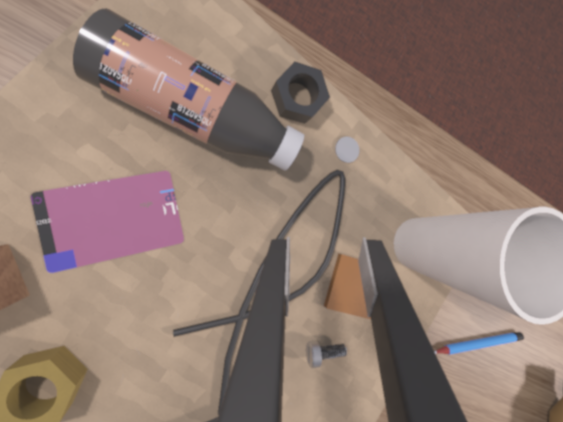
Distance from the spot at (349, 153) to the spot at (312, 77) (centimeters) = 6.9
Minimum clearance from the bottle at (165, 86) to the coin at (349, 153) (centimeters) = 4.0
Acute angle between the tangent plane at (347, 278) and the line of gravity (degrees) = 90
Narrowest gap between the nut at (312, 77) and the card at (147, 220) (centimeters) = 9.5
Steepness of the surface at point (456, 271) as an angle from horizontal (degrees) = 85
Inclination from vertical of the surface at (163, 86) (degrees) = 68
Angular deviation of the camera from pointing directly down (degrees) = 14
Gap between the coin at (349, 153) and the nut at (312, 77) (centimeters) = 3.1
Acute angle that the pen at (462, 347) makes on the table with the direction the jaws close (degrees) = 2
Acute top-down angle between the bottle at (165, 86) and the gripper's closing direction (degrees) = 25
